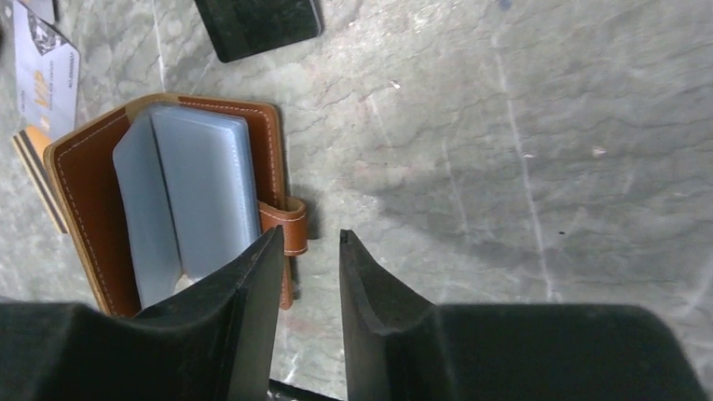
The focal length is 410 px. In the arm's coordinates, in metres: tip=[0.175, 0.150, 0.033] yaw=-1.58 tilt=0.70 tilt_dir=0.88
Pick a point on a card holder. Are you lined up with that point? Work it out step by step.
Card holder: at (77, 158)
Where the gripper would land if lowered vertically: (344, 207)
Gap right in the picture ~ -0.074 m
Gap up in the picture ~ 0.027 m
Picture right, in the arm's axes = (cos(yaw), sin(yaw)) = (cos(-1.58), sin(-1.58)) = (-0.009, -1.000)
Picture up, in the arm's axes = (-sin(yaw), cos(yaw)) = (1.000, -0.009)
Move = gap right * picture right + gap up * picture up = -0.074 * (-0.009, -1.000) + 0.027 * (1.000, -0.009) = (0.028, 0.074) m
Target = tip + move = (0.175, 0.150) + (0.028, 0.074) = (0.203, 0.224) m
Distance to move = sqrt(0.028**2 + 0.074**2) = 0.079 m
Lined up (within 0.02 m)? 0.079 >= 0.02, so no
